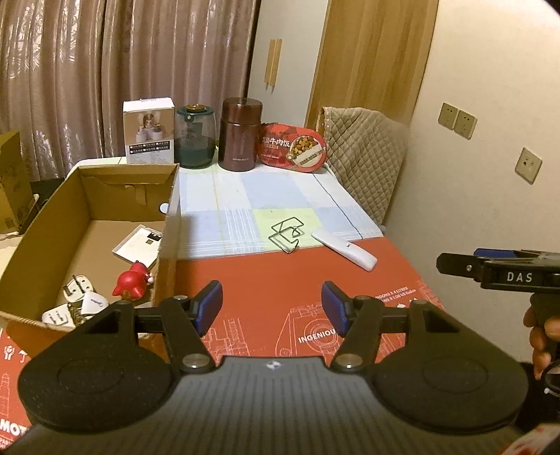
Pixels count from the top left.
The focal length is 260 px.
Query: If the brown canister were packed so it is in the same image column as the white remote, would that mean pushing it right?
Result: yes
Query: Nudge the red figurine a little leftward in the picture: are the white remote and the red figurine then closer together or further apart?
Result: further apart
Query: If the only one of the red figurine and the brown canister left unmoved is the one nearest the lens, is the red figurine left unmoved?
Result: yes
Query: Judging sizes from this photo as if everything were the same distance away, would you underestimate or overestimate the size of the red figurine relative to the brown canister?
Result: overestimate
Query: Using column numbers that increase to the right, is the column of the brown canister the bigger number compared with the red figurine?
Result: yes
